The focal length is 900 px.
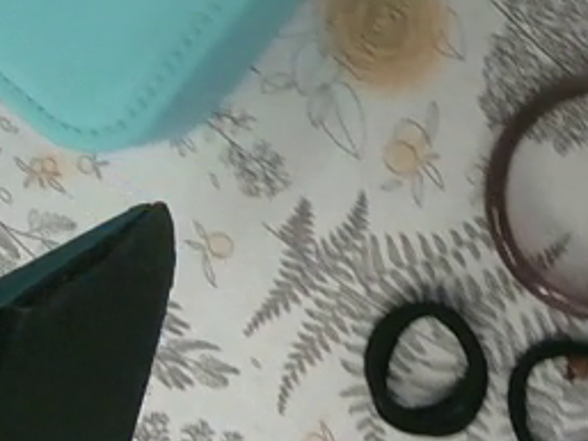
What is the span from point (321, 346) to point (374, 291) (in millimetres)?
25

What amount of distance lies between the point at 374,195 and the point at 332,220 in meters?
0.016

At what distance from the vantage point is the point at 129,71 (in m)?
0.241

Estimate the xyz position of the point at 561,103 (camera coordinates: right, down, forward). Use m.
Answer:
(0.082, -0.036, 0.266)

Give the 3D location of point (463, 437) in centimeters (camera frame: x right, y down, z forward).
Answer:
(5.6, 7.1, 29.7)

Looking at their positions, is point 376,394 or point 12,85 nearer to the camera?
point 12,85

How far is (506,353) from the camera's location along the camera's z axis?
0.290 metres

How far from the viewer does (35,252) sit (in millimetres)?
318

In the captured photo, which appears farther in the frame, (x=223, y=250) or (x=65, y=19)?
(x=223, y=250)

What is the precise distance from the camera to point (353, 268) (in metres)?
0.296

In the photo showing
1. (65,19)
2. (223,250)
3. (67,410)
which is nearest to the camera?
(67,410)

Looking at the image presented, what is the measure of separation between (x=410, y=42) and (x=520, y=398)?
119mm

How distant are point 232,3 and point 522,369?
0.481 feet

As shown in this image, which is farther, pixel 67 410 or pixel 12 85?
pixel 12 85

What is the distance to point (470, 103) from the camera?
10.96 inches

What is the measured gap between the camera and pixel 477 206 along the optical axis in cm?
28.4

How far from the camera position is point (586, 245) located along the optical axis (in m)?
0.277

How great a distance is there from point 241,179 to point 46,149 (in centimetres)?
6.6

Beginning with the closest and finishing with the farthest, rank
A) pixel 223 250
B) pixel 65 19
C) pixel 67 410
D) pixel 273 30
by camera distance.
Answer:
1. pixel 67 410
2. pixel 65 19
3. pixel 273 30
4. pixel 223 250

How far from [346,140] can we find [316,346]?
2.70 inches

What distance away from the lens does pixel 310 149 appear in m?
0.292

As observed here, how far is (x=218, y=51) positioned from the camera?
0.784 ft

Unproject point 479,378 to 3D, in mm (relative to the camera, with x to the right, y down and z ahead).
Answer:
(59, 50, 287)
